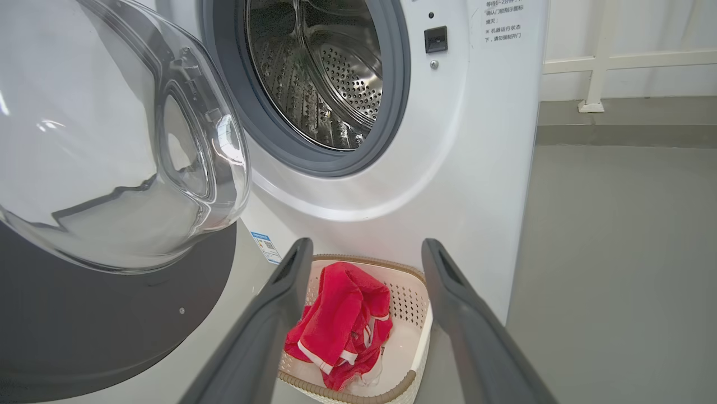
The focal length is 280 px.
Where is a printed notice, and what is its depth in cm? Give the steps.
Pixel: (496, 34)
Opposite edges: (482, 21), (522, 21)
Size in pixels = 522 - 482 = 40 px
Actual size ≈ 3.4 cm
Depth = focal length * actual size / size in pixels = 280 * 3.4 / 40 = 23.8 cm
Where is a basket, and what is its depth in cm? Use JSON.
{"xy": [411, 316], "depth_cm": 53.6}
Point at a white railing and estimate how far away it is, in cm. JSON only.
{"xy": [603, 62], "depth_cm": 90.0}
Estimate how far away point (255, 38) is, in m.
0.502
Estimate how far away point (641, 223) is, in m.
0.624
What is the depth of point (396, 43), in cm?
30.3
